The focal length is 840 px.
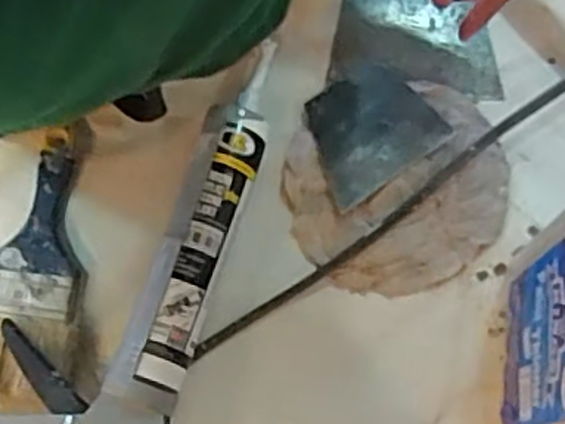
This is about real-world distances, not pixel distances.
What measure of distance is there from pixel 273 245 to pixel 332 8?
20.8 cm

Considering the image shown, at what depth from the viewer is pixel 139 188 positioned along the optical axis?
64.9 centimetres

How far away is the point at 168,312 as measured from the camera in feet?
1.897

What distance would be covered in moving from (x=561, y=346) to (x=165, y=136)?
13.22 inches

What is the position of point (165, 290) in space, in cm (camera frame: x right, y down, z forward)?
(-8.1, 5.4, 58.4)

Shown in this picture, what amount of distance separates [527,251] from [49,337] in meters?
0.362

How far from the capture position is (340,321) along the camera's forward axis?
63.8 cm

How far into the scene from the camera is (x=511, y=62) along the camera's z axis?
0.688m

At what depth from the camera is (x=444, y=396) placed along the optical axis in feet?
2.037

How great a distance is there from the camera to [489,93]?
26.95 inches

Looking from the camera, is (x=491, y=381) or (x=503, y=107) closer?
(x=491, y=381)

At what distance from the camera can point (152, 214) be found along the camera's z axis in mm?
643

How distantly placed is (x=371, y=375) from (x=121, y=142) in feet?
0.869

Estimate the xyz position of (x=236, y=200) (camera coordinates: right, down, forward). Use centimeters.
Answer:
(-3.3, -0.9, 61.7)

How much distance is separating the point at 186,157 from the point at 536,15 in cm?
30.0

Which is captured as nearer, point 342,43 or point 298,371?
point 298,371

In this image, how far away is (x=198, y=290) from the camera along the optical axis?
591 mm

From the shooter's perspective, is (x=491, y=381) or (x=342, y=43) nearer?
(x=491, y=381)

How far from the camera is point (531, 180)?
65.9cm

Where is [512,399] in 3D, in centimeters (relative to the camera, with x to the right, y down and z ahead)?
(15.9, 12.9, 57.1)

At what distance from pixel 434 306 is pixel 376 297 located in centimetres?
4.5
